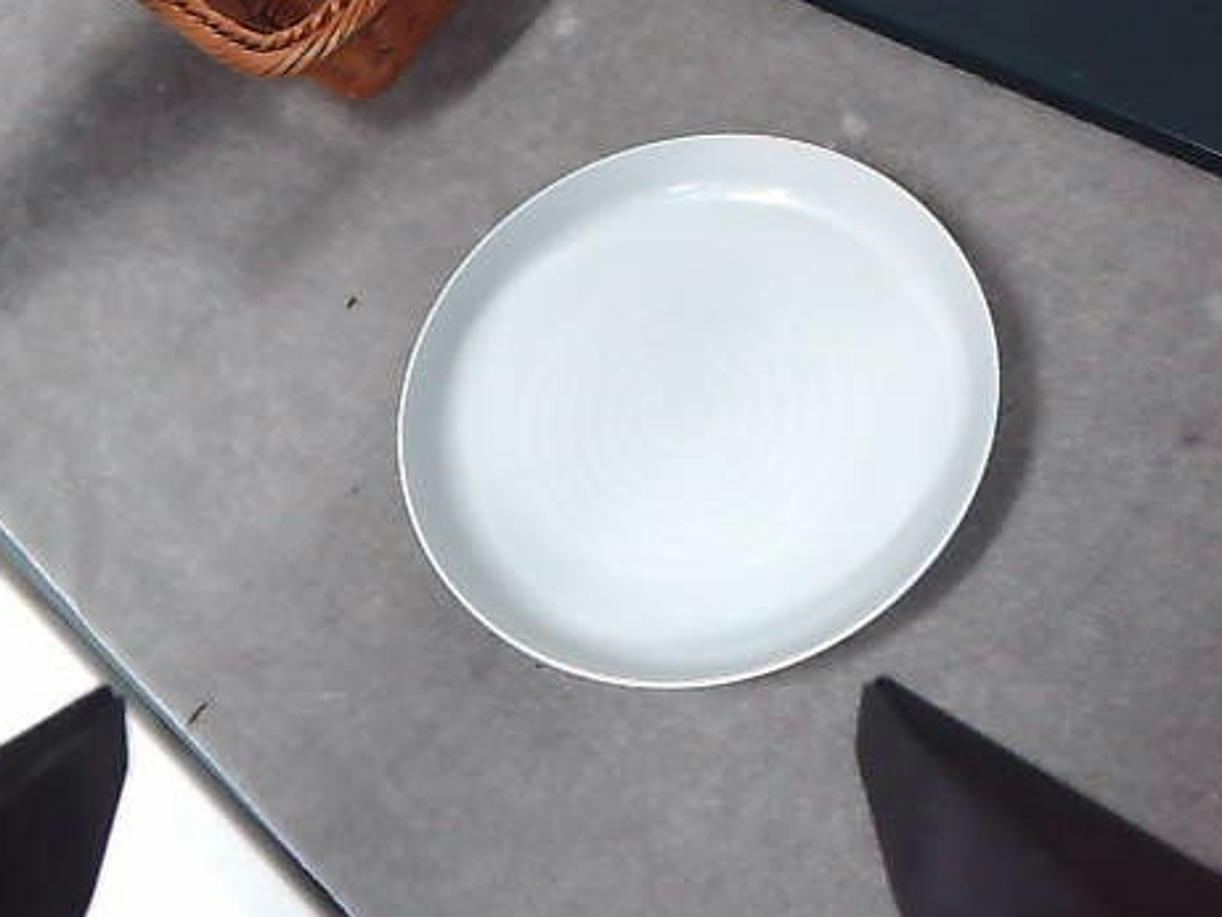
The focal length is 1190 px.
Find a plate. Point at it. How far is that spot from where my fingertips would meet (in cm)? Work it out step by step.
Where the fingertips would meet: at (502, 721), depth ≈ 12.3 cm
Plate: at (698, 398), depth ≈ 38.1 cm
Ahead = object depth - fingertip depth = 38.1 - 12.3 = 25.8 cm
Right of the fingertips ≈ 6.5 cm
Down from the fingertips ≈ -4.1 cm
Total distance = √(ahead² + right² + down²) = √(25.8² + 6.5² + (-4.1)²) = 26.9 cm
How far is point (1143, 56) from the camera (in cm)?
36.9
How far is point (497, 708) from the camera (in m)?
0.369
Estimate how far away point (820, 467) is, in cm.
35.8
